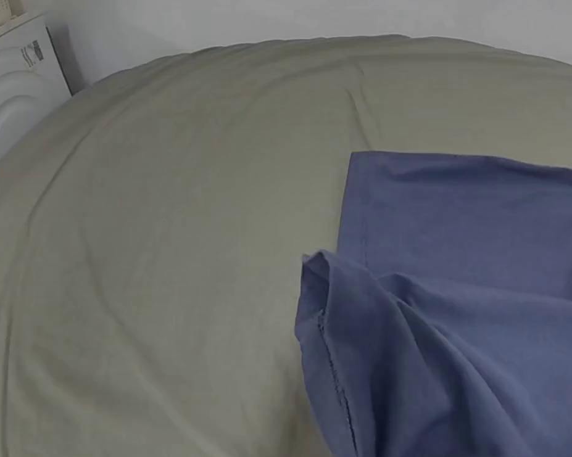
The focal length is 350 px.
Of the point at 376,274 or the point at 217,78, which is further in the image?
the point at 217,78

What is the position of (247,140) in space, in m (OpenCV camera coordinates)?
(-0.046, -0.100, 0.398)

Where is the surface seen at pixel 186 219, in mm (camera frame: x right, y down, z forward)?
(-88, -11, 310)

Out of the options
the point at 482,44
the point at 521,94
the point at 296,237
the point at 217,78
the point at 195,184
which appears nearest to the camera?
the point at 296,237

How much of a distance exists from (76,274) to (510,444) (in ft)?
1.149

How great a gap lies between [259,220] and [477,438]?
0.222m

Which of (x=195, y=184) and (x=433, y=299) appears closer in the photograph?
(x=433, y=299)

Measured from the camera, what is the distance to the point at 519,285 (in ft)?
0.615

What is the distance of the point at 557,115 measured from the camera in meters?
0.392

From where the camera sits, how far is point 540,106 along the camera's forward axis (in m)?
0.416

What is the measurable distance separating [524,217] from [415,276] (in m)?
0.116

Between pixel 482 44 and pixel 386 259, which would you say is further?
pixel 482 44

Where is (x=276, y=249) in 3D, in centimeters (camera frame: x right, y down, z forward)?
(-0.7, 1.5, 25.8)

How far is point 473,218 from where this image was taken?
244 millimetres

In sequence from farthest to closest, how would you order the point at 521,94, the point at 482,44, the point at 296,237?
the point at 482,44 > the point at 521,94 > the point at 296,237

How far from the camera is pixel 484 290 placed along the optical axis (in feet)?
0.602

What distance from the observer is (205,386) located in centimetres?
18.9

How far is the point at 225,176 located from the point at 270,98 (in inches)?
7.71

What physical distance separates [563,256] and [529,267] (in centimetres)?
3.7

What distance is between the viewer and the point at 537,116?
38.7 cm

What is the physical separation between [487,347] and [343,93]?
401 millimetres

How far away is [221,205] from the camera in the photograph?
313 millimetres

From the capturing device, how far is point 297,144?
37.0 cm
